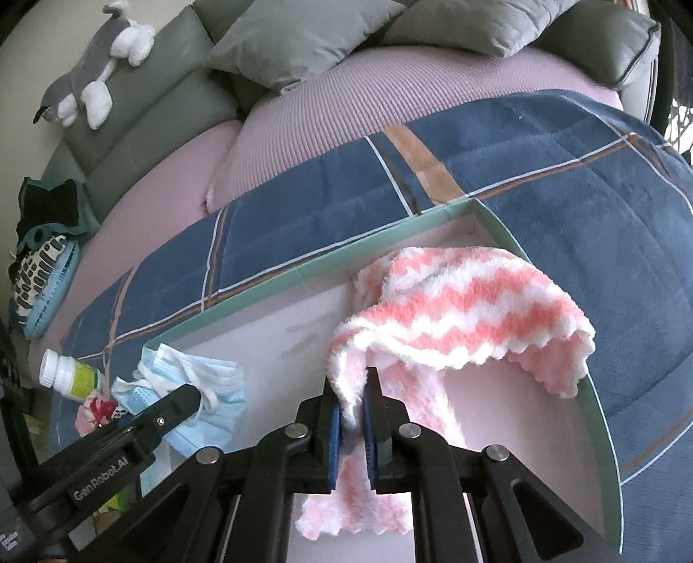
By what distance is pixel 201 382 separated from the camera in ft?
0.526

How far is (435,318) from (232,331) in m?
0.163

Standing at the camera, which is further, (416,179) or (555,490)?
(416,179)

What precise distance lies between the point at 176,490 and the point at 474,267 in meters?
0.129

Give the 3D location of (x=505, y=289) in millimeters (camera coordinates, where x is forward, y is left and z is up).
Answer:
(105, -65, -2)

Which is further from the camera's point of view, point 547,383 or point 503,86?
point 503,86

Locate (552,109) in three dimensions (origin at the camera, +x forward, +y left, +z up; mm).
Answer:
(202, -216, 187)

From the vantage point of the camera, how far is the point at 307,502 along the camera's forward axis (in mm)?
84

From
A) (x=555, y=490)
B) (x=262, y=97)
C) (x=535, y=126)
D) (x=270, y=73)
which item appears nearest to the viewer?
(x=555, y=490)

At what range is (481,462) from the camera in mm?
59

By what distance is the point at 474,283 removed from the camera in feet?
0.361

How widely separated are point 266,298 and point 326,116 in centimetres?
31.2

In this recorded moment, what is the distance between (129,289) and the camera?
33.8 centimetres

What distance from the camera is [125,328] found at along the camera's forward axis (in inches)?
11.33

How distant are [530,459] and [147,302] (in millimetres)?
396

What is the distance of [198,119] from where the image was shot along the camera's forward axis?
0.705m

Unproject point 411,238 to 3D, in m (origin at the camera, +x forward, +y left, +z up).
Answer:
(0.173, -0.040, 0.027)

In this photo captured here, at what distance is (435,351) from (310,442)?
5.7 cm

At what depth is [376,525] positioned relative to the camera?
0.087 meters

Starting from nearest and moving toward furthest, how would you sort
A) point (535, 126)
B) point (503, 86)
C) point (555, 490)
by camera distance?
point (555, 490) < point (535, 126) < point (503, 86)

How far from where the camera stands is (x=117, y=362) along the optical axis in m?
0.264

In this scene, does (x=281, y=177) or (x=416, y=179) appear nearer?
(x=416, y=179)

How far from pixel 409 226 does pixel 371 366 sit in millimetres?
93
